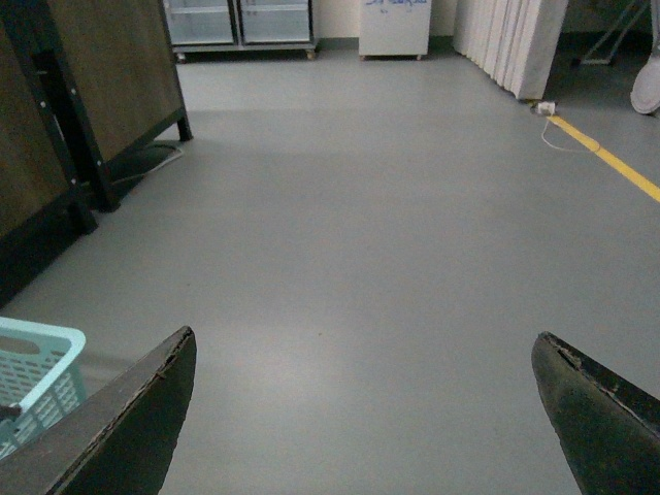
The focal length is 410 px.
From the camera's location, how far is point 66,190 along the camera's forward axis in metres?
1.136

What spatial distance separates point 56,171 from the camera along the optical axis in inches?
43.05

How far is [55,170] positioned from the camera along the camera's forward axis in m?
1.089

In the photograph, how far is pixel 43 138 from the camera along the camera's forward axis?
1047 millimetres

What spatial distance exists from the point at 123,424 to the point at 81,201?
1.357 metres

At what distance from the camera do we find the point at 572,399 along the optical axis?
0.084 metres

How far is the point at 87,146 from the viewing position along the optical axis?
1.182 metres

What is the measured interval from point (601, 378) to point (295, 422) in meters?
0.677

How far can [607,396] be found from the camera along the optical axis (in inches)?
2.96

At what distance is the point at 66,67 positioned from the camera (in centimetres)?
108.3

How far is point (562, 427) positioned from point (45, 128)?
1.296 meters

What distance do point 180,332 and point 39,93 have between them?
1.247 m

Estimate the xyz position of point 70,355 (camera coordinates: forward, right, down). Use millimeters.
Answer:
(530, -339, 134)

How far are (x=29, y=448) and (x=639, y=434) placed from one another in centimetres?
9.9

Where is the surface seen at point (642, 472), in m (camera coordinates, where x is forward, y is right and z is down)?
(0.069, 0.053, 0.037)

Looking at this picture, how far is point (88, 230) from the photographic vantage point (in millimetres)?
1236

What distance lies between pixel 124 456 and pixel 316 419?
675 millimetres

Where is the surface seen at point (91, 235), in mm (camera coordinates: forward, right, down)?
(1237, -725, -52)
